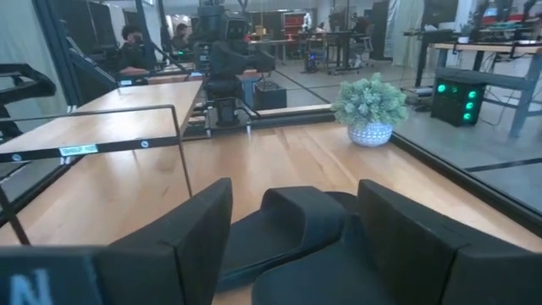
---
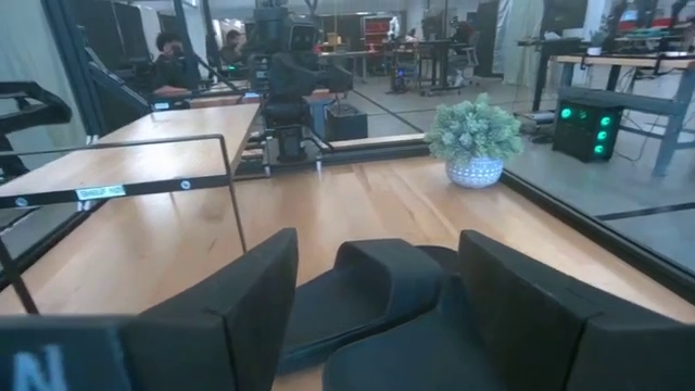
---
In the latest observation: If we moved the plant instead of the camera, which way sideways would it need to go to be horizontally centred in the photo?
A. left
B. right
A
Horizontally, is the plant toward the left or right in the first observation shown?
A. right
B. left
A
